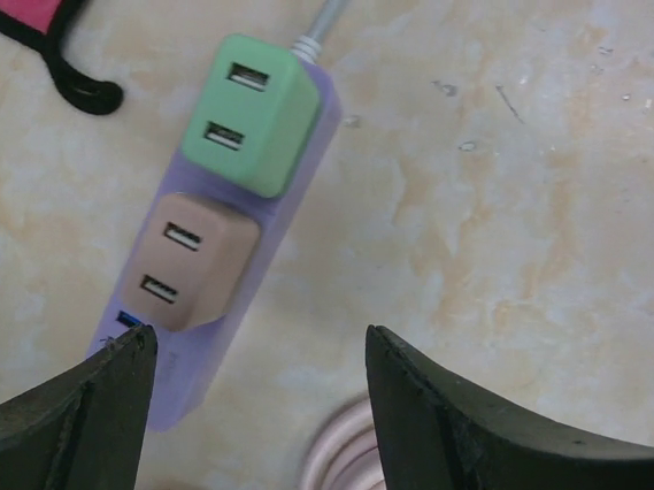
How far is the teal plug displaced sideways from the gripper fingers? [mm] Positive means right.
-3
Along the gripper's pointing direction, how far is the fingertip plane from the teal plug? [mm]
41
